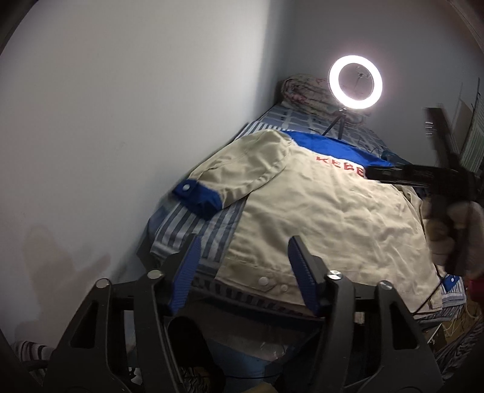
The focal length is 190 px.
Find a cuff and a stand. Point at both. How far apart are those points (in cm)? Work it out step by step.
Cuff: at (202, 201), depth ≈ 38.4 cm
Stand: at (341, 116), depth ≈ 78.8 cm
Difference across the image ≈ 71.1 cm
Depth difference = 78.8 - 38.4 = 40.4 cm
Distance = √(difference across the image² + depth difference²) = √(71.1² + 40.4²) = 81.8 cm
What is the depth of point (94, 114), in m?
0.161
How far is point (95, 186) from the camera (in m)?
0.202
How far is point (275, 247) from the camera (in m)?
0.329
